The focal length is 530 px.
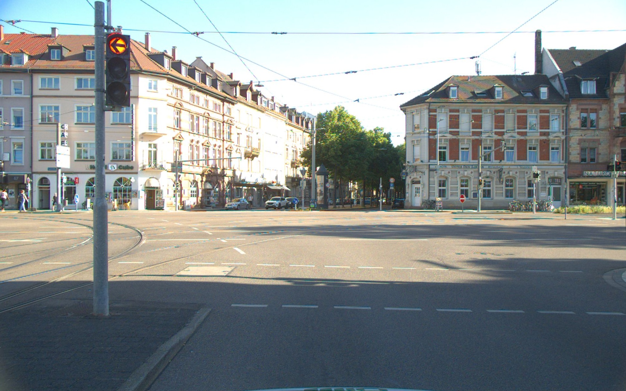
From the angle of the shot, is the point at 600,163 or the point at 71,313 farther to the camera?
the point at 600,163

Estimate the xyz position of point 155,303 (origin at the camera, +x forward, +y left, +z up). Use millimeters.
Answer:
(6872, 2124, -1385)

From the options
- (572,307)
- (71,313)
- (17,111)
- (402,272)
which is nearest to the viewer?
(71,313)

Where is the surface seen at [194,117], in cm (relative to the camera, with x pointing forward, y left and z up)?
(6556, 1539, 892)

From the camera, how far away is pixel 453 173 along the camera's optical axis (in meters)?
57.9

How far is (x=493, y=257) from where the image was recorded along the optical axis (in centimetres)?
1268

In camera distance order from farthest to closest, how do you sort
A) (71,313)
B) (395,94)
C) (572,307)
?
(395,94)
(572,307)
(71,313)

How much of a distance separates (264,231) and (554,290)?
1243cm

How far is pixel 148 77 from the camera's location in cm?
5763

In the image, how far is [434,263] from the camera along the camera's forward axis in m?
11.5

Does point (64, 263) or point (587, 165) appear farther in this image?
point (587, 165)

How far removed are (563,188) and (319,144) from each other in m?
29.2

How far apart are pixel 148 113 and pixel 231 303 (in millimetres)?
54233

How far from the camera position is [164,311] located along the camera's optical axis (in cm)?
649

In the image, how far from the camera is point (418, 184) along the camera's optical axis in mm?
58958

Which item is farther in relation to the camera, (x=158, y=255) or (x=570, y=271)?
(x=158, y=255)

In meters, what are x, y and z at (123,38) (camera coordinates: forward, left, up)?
(6.09, 2.26, 1.70)

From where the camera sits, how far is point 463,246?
14847mm

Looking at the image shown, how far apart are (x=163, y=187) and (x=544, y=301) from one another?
54.9 metres

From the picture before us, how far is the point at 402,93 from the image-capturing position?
22.6 meters

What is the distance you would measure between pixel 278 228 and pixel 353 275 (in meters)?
11.7

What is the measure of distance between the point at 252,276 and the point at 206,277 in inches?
32.1

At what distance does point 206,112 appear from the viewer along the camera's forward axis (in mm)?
68367
